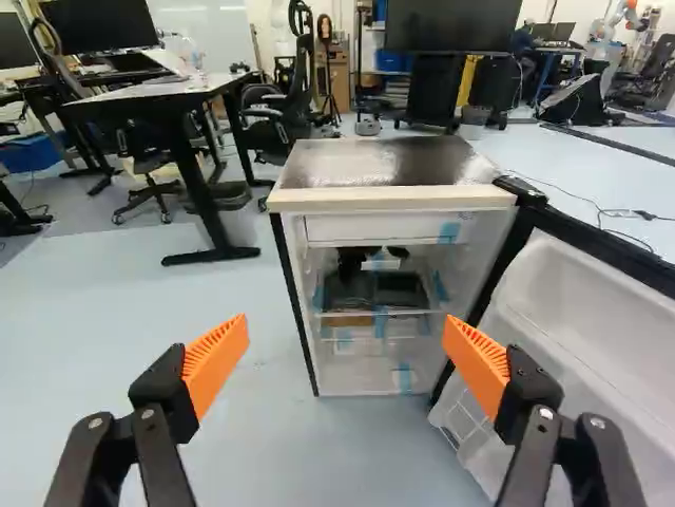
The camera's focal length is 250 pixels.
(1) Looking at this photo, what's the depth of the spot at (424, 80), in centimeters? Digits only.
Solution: 336.3
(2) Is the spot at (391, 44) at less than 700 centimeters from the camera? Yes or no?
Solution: Yes.
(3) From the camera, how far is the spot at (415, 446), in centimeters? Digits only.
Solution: 82.4
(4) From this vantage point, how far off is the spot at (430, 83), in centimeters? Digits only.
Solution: 335.3
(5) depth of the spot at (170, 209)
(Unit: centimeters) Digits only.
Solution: 204.5
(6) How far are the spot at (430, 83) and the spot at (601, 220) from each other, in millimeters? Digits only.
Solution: 2658
